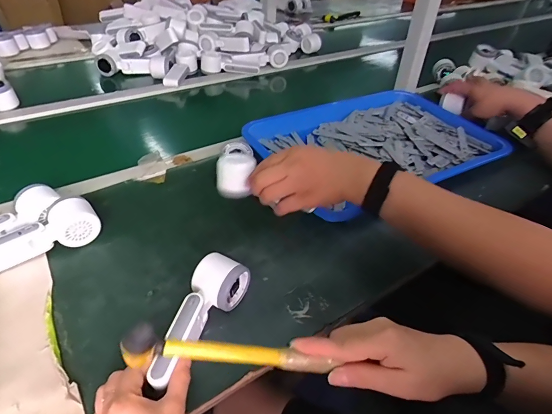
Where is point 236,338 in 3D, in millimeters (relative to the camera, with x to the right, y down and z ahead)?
(-47, 158, 427)

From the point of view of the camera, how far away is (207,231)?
1.802 ft

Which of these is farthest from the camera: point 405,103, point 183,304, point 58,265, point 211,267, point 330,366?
point 405,103

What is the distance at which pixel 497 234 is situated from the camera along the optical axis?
1.389ft

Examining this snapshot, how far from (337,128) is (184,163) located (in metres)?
0.334

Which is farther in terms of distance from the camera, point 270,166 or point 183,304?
point 270,166

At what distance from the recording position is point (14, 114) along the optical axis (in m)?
0.804

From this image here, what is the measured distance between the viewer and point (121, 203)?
1.917 ft

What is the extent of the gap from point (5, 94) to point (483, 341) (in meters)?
1.008

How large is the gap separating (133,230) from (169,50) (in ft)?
2.482

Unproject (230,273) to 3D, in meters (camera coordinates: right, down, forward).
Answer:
(-0.056, 0.081, 0.438)

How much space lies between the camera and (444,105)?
35.26 inches

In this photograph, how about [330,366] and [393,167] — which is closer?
[330,366]

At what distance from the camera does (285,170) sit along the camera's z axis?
1.516 feet

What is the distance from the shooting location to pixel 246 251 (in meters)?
0.516

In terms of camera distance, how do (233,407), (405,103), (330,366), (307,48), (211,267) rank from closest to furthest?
(330,366) < (211,267) < (233,407) < (405,103) < (307,48)

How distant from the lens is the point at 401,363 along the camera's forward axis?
28.9 centimetres

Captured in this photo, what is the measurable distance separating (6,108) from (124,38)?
0.380 metres

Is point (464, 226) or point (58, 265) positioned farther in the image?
point (58, 265)

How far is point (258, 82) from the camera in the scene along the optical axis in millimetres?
1110

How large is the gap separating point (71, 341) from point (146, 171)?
331 millimetres

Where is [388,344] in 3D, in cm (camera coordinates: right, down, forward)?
(9.3, 11.3, 29.4)

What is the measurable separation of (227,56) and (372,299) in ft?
2.803
